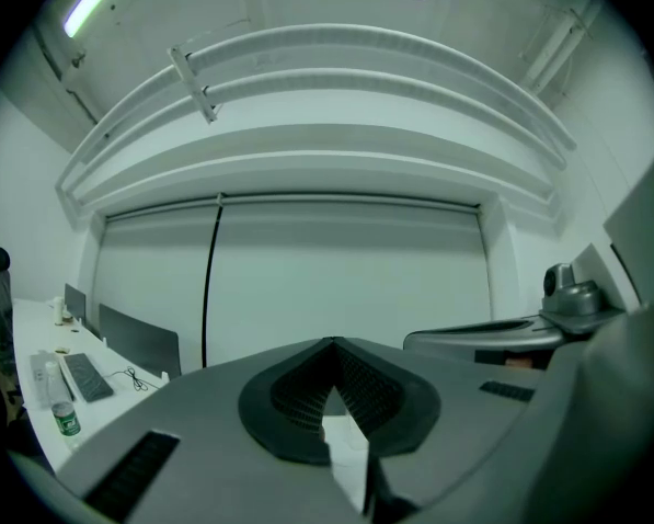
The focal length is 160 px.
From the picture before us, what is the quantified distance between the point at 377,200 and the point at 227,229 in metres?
0.904

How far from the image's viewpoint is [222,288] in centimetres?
82.1

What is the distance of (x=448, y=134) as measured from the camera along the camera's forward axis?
2.203 ft

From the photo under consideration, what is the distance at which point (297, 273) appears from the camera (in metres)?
0.833

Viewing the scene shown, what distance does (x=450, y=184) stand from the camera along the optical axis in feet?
2.456

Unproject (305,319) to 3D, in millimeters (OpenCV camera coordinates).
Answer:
(-107, 283, 783)

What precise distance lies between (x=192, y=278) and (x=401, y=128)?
1.444m

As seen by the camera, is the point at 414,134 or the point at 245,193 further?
the point at 245,193

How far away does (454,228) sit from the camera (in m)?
0.876

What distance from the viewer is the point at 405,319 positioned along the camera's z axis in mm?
772

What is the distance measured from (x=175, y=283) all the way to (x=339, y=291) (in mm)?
1011

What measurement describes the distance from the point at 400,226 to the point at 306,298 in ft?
2.140

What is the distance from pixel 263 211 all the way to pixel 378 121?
0.809m

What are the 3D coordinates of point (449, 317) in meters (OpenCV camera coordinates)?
(0.674, 0.310, 0.765)

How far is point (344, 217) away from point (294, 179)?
0.346 meters

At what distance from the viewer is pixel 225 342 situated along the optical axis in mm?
759

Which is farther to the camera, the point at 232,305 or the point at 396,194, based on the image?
the point at 396,194

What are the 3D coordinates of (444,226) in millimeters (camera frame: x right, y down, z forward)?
(724, -217, 880)

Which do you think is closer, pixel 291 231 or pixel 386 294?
pixel 386 294

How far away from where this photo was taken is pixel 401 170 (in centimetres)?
72.5

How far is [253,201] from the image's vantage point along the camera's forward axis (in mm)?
918
